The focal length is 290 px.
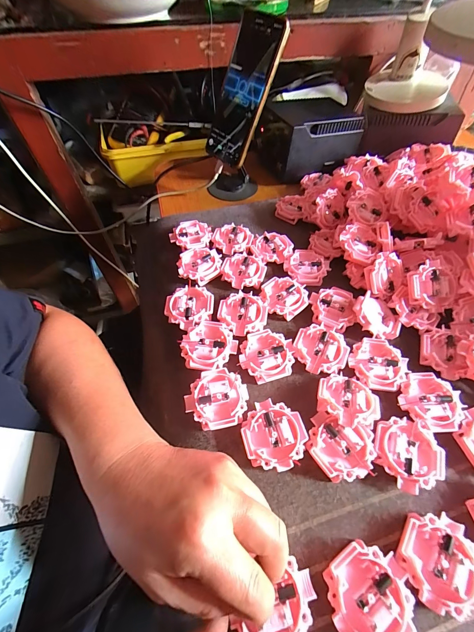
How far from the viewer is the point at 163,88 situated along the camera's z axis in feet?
1.912

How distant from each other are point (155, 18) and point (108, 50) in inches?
3.12

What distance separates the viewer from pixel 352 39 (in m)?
0.472

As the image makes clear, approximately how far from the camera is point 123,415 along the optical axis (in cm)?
23.5

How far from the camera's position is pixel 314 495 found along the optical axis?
8.89 inches

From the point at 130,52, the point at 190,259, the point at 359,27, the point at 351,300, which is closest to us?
the point at 351,300

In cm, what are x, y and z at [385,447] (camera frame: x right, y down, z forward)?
(12.2, 10.8, 23.2)

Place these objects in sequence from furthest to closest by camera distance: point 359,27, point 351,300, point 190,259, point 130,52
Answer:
point 359,27, point 130,52, point 190,259, point 351,300

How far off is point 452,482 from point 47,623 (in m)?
0.339

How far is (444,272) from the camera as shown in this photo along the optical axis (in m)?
0.301

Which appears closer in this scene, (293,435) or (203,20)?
(293,435)

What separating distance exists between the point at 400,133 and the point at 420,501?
53.5 centimetres

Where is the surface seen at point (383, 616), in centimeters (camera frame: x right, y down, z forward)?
(9.1, 18.7, 17.7)

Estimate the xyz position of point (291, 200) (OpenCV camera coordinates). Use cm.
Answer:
(8.3, -17.4, 42.8)

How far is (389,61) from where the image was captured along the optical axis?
0.506 m

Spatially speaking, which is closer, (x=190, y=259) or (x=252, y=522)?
(x=252, y=522)

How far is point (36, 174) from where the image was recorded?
1.667 ft

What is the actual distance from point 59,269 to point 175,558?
97.3 cm

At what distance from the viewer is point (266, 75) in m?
0.354

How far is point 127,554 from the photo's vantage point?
0.170 m

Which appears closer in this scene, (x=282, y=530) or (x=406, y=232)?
(x=282, y=530)

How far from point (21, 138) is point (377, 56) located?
24.54 inches

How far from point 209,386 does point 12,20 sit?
1.752ft
